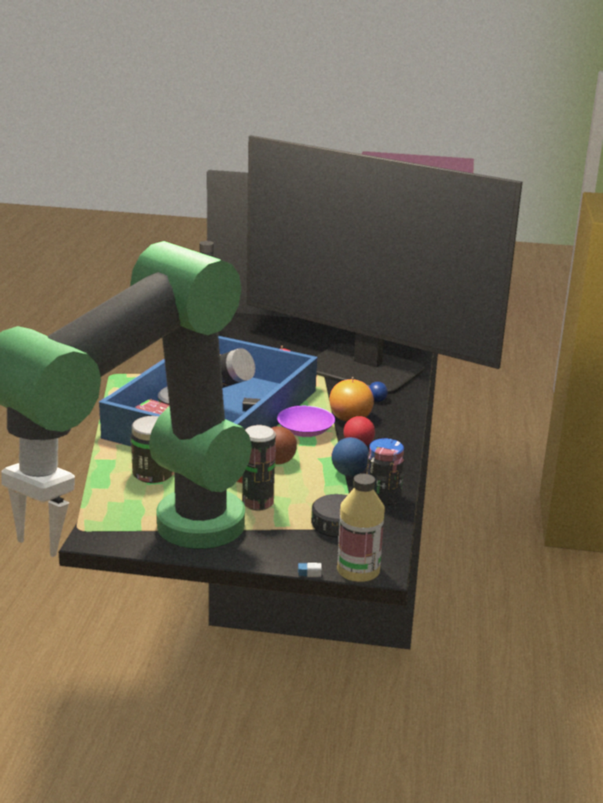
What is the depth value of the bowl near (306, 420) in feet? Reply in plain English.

About 6.9 feet.

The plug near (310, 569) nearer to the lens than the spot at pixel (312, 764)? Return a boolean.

true

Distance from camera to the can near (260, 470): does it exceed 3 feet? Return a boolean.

true

